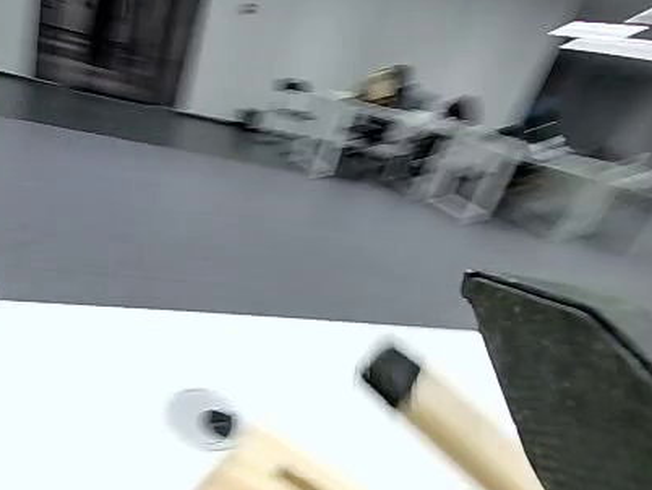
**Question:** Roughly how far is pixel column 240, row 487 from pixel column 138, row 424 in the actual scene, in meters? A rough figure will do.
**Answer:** Close to 0.09m.

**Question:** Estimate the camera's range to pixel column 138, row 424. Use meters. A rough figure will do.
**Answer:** The camera is 0.31m from pixel column 138, row 424.

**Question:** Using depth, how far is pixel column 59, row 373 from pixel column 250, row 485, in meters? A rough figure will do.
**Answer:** About 0.16m apart.

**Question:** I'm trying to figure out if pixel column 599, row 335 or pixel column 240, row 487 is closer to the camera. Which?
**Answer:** Pixel column 599, row 335.

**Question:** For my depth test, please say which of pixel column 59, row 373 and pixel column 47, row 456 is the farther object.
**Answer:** Pixel column 59, row 373 is more distant.

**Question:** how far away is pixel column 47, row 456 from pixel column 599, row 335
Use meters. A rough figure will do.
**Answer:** I get 0.29m.

